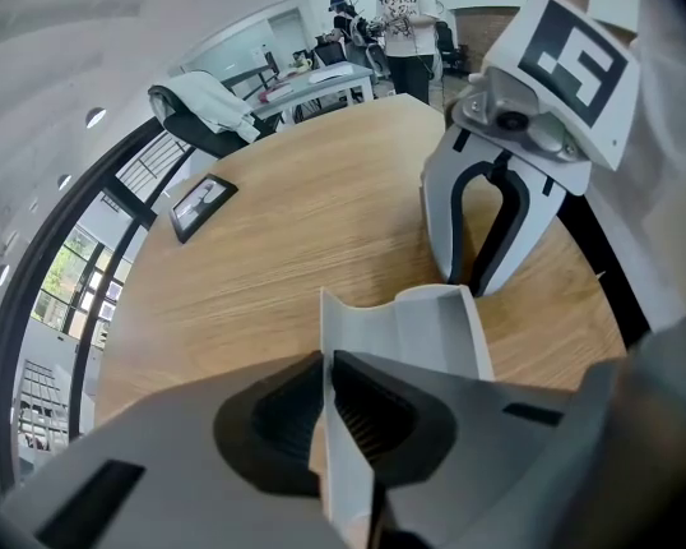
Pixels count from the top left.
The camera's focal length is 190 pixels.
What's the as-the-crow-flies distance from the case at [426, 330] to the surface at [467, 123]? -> 153 mm.
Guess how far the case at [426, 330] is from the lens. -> 153 mm.
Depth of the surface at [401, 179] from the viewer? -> 230 mm.
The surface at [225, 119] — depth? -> 504 mm.
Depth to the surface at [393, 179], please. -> 233 mm.
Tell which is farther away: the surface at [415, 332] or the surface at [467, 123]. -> The surface at [415, 332].
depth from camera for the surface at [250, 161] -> 377 mm.
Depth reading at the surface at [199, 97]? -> 401 mm.
